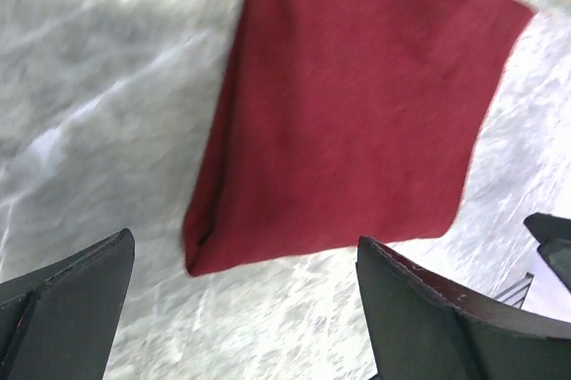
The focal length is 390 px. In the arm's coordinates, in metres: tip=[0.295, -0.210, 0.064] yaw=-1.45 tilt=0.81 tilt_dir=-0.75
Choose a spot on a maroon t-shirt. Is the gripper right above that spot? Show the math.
Maroon t-shirt: at (349, 106)
Spot straight below the gripper: (180, 200)
Error right in the image ≈ 0.094 m
Error up in the image ≈ 0.039 m
Image right, in the arm's axes = (cos(yaw), sin(yaw)) = (cos(-1.45), sin(-1.45)) = (0.121, -0.993)
Image up, in the arm's axes = (-sin(yaw), cos(yaw)) = (0.993, 0.121)
Move = error right × image right + error up × image up = 0.094 × (0.121, -0.993) + 0.039 × (0.993, 0.121) = (0.050, -0.089) m
Target = tip + move = (0.295, -0.210) + (0.050, -0.089) = (0.345, -0.299) m
Length of the move = √(0.050² + (-0.089)²) = 0.102 m
Lined up (within 0.02 m)? 0.102 ≥ 0.02, so no
